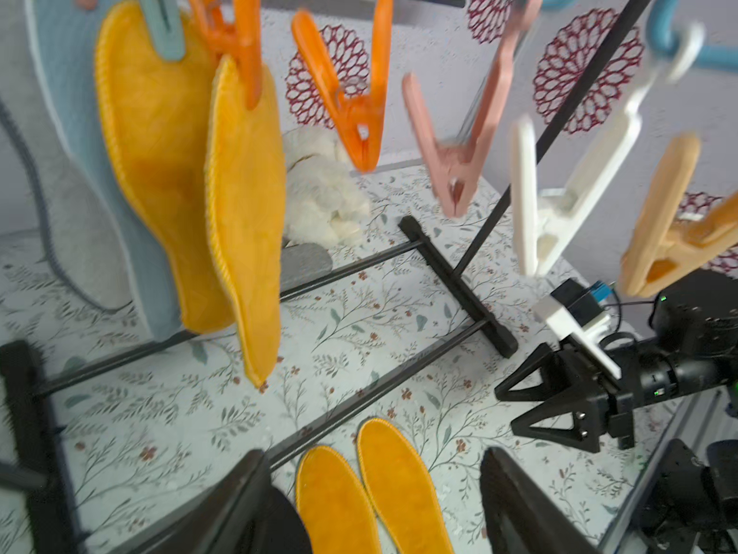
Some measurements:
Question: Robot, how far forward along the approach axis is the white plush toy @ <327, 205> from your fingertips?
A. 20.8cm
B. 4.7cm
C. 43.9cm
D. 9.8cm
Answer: C.

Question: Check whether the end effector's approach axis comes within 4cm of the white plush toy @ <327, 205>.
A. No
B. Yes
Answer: A.

